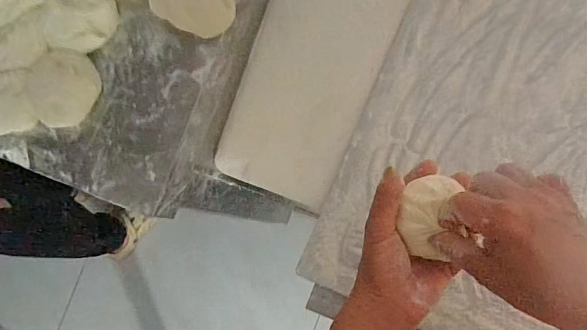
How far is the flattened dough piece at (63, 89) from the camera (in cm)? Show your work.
Edges: (63, 50), (63, 128)
True span ≈ 8.3 cm
Span in pixels = 128 - 50 = 78 px
Focal length ≈ 410 px
Depth = focal length * true span / span in pixels = 410 * 8.3 / 78 = 43.6 cm
